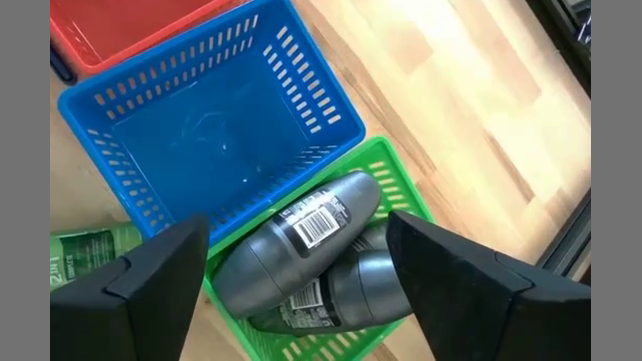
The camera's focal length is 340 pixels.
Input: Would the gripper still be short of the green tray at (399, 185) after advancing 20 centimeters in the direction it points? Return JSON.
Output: {"result": false}
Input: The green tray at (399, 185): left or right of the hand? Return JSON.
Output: {"result": "right"}
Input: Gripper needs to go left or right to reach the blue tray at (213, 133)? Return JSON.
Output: {"result": "left"}
